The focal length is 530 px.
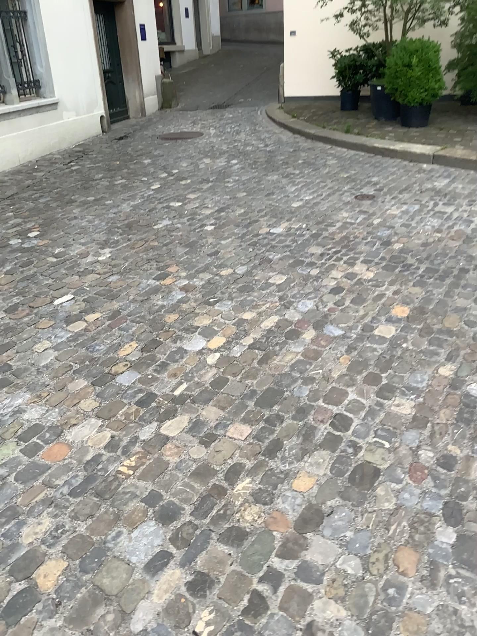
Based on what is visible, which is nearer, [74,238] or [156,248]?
[156,248]

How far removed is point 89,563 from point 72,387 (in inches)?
38.4

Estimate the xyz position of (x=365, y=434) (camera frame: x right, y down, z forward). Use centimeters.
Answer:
(51, 49, 211)

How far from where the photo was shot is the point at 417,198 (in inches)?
177

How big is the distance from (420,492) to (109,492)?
43.2 inches

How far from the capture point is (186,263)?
3.69 meters

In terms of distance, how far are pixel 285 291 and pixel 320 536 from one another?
177 cm

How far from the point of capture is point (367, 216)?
4254 millimetres

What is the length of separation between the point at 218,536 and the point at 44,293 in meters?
2.23

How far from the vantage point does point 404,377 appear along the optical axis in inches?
95.5

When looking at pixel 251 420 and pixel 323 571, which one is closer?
pixel 323 571

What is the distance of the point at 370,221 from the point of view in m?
4.18

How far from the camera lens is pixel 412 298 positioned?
3.09 m

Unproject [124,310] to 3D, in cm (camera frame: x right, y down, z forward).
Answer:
(-67, 0, 311)

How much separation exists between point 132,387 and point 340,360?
3.30 ft

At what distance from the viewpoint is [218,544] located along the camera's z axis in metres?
1.70

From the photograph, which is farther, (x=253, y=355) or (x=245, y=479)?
(x=253, y=355)

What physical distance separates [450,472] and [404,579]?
1.60 ft

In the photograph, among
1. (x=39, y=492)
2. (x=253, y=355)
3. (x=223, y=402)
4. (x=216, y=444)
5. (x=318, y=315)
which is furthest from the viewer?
(x=318, y=315)

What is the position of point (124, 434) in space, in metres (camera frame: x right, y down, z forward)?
(-0.47, 0.51, 2.18)

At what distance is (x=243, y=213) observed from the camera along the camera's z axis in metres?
4.44

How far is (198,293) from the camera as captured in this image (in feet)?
10.7

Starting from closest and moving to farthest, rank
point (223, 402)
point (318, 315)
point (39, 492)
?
point (39, 492), point (223, 402), point (318, 315)
